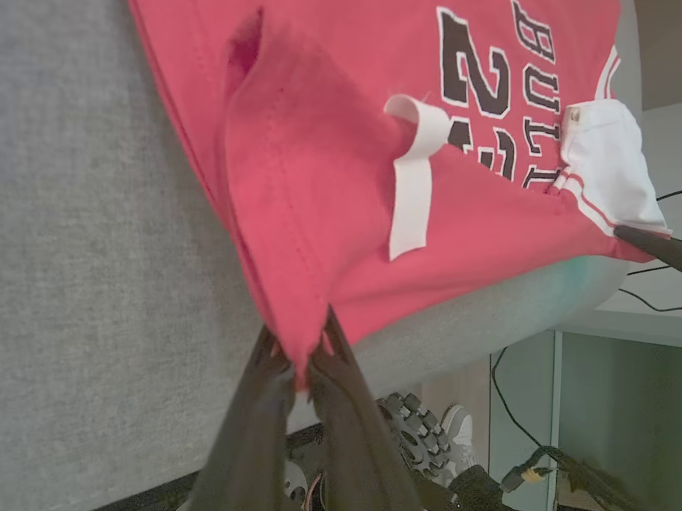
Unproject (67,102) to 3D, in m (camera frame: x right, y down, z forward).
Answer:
(-0.075, -0.043, 0.094)

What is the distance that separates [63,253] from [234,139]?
0.06 meters

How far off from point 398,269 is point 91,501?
14.3 centimetres

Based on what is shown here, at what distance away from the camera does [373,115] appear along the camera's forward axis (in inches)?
4.40

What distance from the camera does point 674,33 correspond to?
72.5 centimetres

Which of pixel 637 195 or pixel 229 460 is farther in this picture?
pixel 637 195

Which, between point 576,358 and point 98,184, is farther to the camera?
point 576,358

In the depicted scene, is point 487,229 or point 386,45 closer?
point 386,45

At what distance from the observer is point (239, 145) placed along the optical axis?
0.09 meters

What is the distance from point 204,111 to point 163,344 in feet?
0.26

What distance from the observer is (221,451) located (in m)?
0.06

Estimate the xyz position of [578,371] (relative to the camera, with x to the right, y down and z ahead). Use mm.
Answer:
(584, 287, 938)

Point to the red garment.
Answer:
(301, 200)

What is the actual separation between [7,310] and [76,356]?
2.4 cm

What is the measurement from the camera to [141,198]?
0.360ft

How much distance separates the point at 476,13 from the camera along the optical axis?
0.687ft

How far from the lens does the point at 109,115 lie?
0.332ft

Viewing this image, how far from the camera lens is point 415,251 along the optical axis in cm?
15.4
